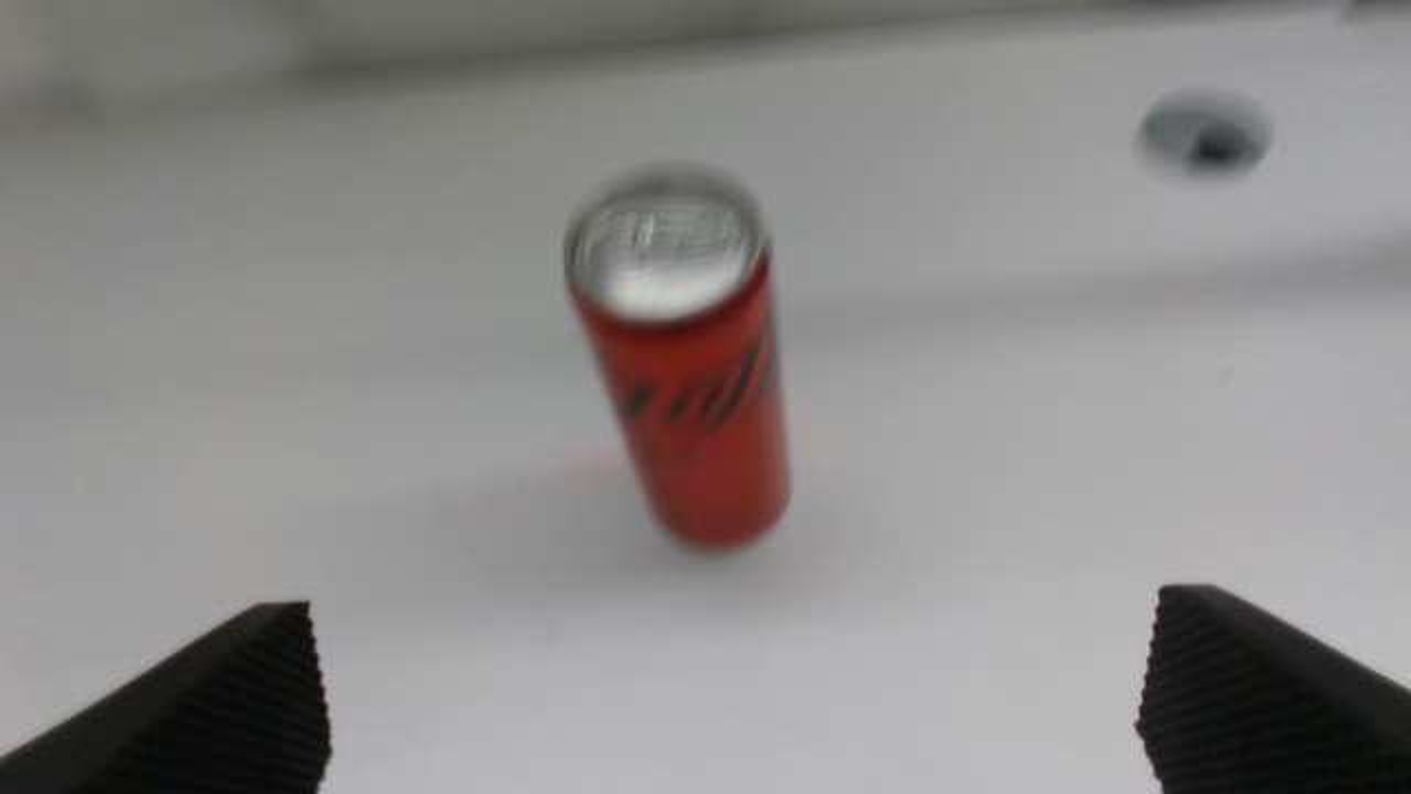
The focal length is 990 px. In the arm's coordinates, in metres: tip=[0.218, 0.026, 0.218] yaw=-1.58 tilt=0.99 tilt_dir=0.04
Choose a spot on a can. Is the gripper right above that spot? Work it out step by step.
Can: at (686, 351)
Going straight down, the gripper lands: below the picture
Gap right in the picture ≈ -0.017 m
Gap up in the picture ≈ 0.114 m
Picture right, in the arm's axes = (cos(yaw), sin(yaw)) = (cos(-1.58), sin(-1.58)) = (-0.009, -1.000)
Picture up, in the arm's axes = (-sin(yaw), cos(yaw)) = (1.000, -0.009)
Move = gap right · picture right + gap up · picture up = -0.017 · (-0.009, -1.000) + 0.114 · (1.000, -0.009) = (0.114, 0.016) m
New position = tip + move = (0.218, 0.026) + (0.114, 0.016) = (0.332, 0.042) m
Distance to move = √(0.114² + 0.016²) = 0.115 m
Lined up (within 0.02 m)? 0.115 ≥ 0.02, so no
